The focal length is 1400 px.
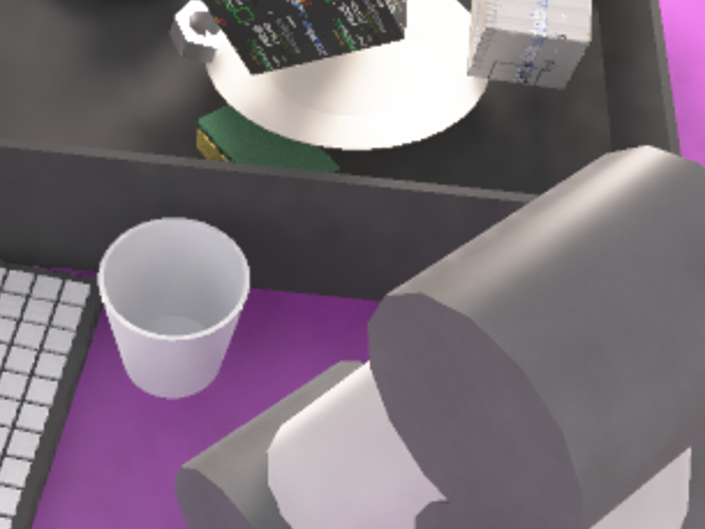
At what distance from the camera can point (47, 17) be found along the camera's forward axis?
3.529 ft

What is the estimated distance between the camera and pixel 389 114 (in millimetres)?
1002

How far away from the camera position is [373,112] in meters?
1.006

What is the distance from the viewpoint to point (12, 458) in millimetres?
833

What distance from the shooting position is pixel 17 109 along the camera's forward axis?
101.5 cm

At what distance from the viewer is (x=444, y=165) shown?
1.030 meters

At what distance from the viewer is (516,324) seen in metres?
0.420

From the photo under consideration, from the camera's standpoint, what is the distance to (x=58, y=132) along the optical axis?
1007 mm

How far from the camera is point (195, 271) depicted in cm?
89.2
